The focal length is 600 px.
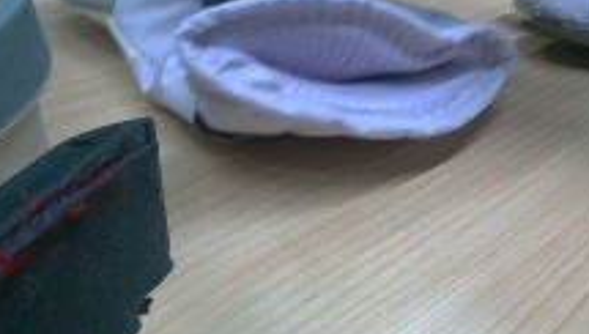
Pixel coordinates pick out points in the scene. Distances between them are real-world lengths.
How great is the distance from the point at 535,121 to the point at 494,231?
0.070 metres

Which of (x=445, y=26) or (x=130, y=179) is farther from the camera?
(x=445, y=26)

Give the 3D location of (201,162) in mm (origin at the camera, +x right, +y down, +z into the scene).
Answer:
(-32, -2, 223)

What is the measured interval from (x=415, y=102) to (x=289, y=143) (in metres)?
0.053

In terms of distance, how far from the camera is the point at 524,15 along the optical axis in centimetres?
28.5

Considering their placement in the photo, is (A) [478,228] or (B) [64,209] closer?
(B) [64,209]

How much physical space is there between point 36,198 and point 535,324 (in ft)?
0.428

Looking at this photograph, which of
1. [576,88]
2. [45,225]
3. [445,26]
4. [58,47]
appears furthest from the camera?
[58,47]

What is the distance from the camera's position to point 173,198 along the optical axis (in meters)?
0.208

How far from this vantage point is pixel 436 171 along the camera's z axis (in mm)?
209

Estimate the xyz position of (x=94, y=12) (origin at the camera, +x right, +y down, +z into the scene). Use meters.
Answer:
(-0.088, -0.070, 0.281)

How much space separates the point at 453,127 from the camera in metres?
0.202

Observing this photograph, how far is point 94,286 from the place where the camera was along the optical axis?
7.7 cm

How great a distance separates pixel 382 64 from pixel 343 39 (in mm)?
17

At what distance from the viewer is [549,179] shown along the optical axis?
20.0 cm

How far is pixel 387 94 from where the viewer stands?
0.204 m

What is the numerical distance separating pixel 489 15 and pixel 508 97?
9.1 centimetres

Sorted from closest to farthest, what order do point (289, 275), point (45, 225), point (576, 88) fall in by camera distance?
point (45, 225) → point (289, 275) → point (576, 88)

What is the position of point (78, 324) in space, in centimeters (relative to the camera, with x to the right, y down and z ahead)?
(-2.4, 1.8, 7.4)

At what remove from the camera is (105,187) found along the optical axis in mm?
78

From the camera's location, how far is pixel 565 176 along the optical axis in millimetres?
200

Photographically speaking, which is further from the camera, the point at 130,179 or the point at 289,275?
the point at 289,275

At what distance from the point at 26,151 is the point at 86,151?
38 millimetres
